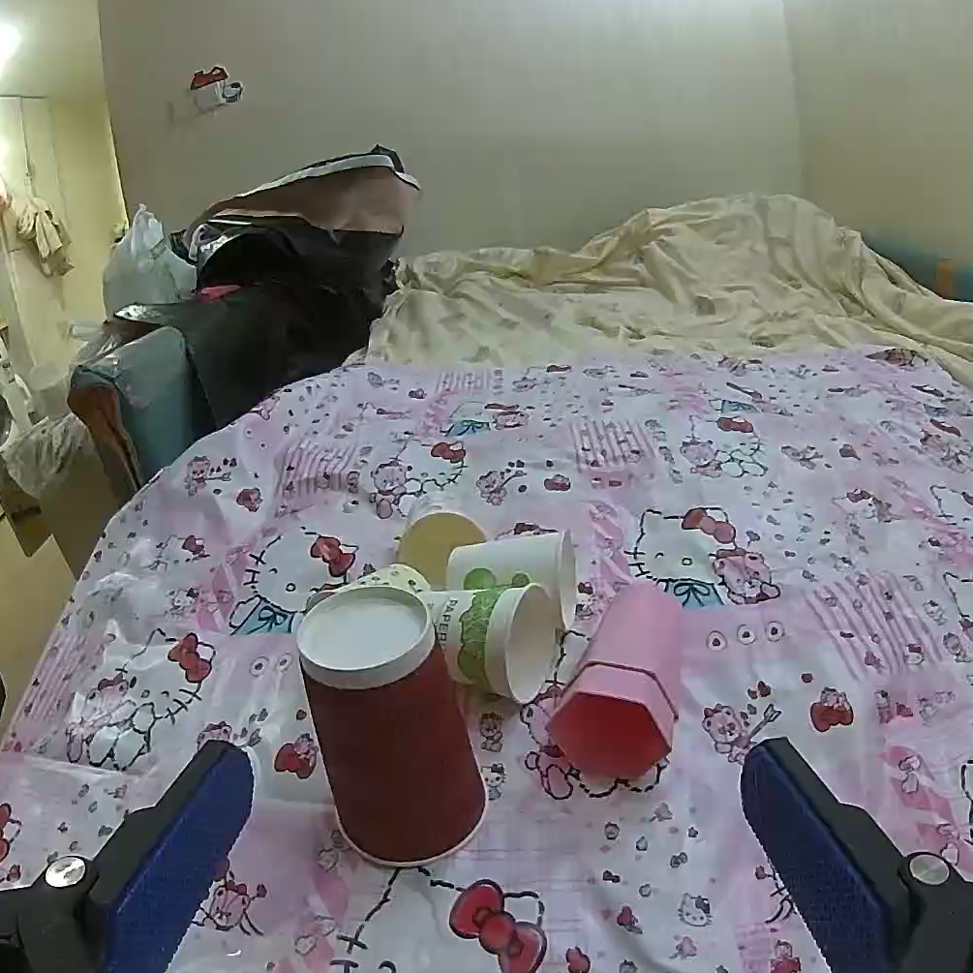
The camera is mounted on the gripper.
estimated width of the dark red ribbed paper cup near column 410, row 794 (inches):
2.6
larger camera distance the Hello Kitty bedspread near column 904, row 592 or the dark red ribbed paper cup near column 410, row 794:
Hello Kitty bedspread
